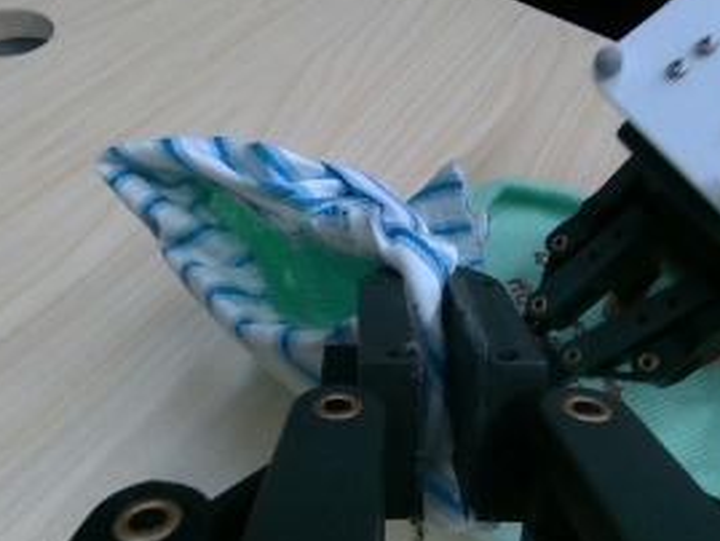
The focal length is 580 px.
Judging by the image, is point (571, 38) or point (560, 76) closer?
point (560, 76)

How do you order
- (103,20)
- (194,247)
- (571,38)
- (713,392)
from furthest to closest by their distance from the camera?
(571,38) > (103,20) > (713,392) > (194,247)

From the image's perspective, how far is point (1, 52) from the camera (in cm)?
34.0

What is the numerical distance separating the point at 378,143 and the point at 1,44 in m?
0.234

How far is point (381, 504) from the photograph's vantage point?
0.056 m

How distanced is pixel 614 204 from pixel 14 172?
0.836ft

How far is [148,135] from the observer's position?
0.959ft

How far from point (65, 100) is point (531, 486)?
309mm

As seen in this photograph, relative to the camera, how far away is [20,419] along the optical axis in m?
0.200

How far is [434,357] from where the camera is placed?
0.095 meters

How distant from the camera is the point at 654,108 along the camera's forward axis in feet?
0.412

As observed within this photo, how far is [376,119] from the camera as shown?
0.319 m

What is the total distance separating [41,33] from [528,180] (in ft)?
0.972

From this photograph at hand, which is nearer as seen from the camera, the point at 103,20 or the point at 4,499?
the point at 4,499

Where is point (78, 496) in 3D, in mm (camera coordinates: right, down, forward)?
(-90, 73, 187)

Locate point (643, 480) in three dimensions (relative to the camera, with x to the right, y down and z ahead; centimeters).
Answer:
(2.9, 2.1, 5.7)

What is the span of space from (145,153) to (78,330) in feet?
0.338

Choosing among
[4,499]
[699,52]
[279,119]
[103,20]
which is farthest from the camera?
[103,20]

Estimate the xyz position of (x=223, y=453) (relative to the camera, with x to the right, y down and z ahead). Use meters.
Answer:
(-0.047, 0.063, 0.200)

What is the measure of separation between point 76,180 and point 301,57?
0.488 feet

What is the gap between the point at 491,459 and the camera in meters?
0.077

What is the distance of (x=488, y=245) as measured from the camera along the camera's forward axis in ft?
0.889

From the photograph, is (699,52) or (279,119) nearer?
(699,52)
